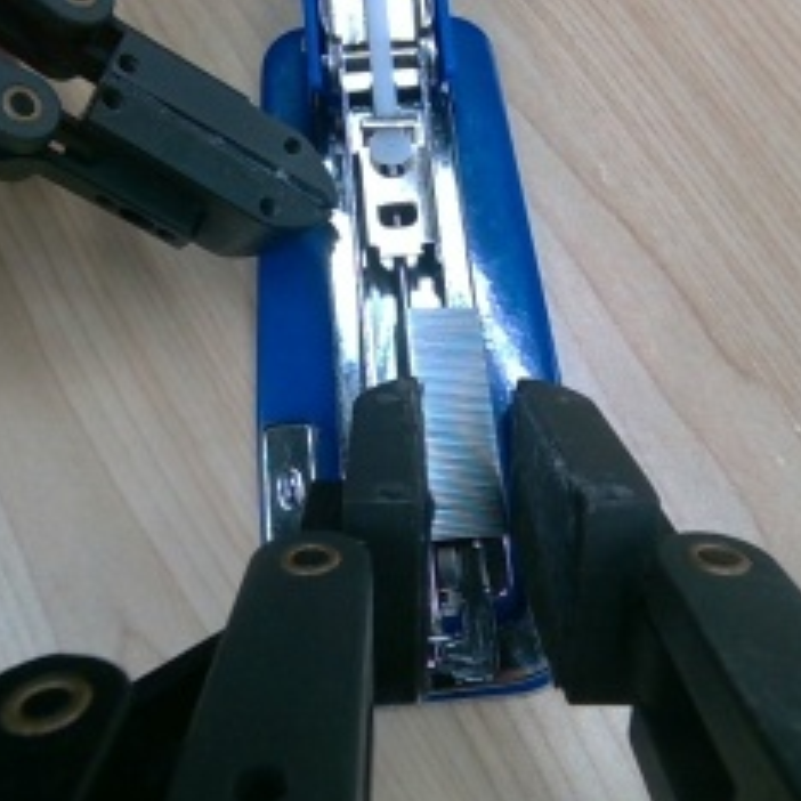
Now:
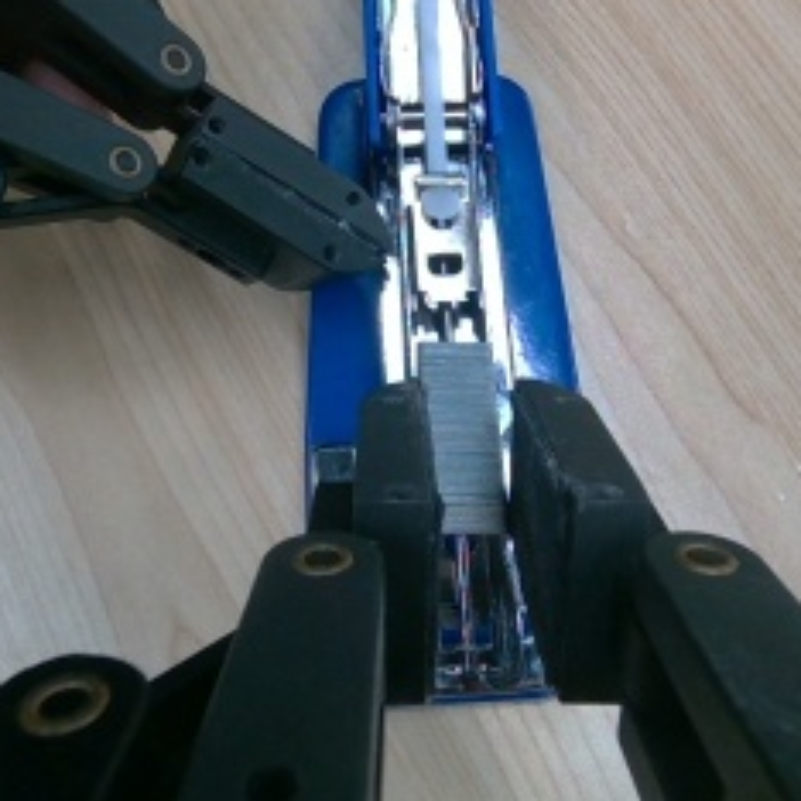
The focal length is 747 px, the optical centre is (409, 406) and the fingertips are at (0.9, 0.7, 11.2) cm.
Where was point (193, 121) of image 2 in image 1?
[104, 62]
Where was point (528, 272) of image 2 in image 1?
[494, 226]
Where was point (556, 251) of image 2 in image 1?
[525, 206]
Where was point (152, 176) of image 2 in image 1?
[55, 121]
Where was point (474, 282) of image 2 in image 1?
[430, 233]
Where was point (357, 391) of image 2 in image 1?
[312, 365]
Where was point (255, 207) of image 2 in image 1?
[177, 155]
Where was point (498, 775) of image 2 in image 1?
[482, 776]
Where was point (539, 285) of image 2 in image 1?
[506, 241]
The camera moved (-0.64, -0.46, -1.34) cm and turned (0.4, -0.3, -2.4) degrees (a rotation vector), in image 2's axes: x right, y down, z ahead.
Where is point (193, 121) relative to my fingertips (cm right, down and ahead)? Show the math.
Match in image 1: (104, 62)
Lens distortion: small
Without the rotation = (104, 62) rotated by (-0.4, 0.3, 2.4) degrees = (124, 57)
Parallax in x = 124 - 193 = -69 px
Pixels from centre = 124 - 409 = -285 px
Depth = (focal length * move right - pixels from centre * move ahead) / parallax = (747 * (-0.64) - (-285) * (-1.34)) / (-69) = (-478.08 - 381.9) / (-69) = -859.98 / (-69) = 12.5 cm
Right of the camera = (x - centre x) * depth / focal length = (193 - 409) * 12.5 / 747 = -3.6 cm
Down from the camera = (y - centre y) * depth / focal length = (121 - 406) * 12.5 / 747 = -4.8 cm
Offset = (right, down, depth) - fingertips = (-3.6, -4.8, 12.5) - (0.9, 0.7, 11.2) = (-4.5, -5.5, 1.3) cm
Would the fingertips close on that exact spot? no
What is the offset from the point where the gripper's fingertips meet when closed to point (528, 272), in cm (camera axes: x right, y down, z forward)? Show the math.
Match in image 1: (494, 226)
Lens distortion: small
Without the rotation = (494, 226) rotated by (-0.4, 0.3, 2.4) degrees = (505, 235)
Parallax in y = 235 - 272 = -37 px
Pixels from centre = 235 - 406 = -171 px
Depth = (focal length * move down - pixels from centre * move ahead) / parallax = (747 * (-0.46) - (-171) * (-1.34)) / (-37) = (-343.62 - 229.14) / (-37) = -572.76 / (-37) = 15.5 cm
Right of the camera = (x - centre x) * depth / focal length = (528 - 409) * 15.5 / 747 = 2.5 cm
Down from the camera = (y - centre y) * depth / focal length = (272 - 406) * 15.5 / 747 = -2.8 cm
Offset = (right, down, depth) - fingertips = (2.5, -2.8, 15.5) - (0.9, 0.7, 11.2) = (1.6, -3.5, 4.3) cm
Would the fingertips close on that exact spot? no
